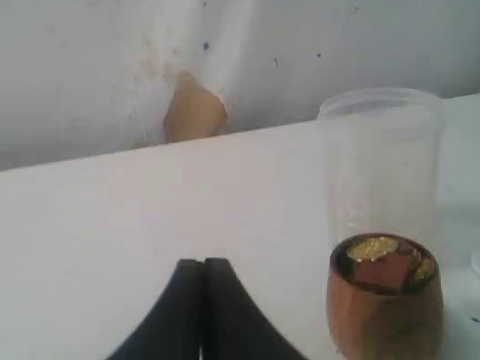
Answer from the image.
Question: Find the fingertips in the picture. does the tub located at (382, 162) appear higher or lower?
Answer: Higher.

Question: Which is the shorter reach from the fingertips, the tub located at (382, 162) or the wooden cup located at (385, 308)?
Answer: The wooden cup.

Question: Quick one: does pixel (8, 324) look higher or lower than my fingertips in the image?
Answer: Lower.

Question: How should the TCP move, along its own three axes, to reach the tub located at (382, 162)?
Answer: 0.142 m to the right, 0.049 m down, 0.225 m forward.

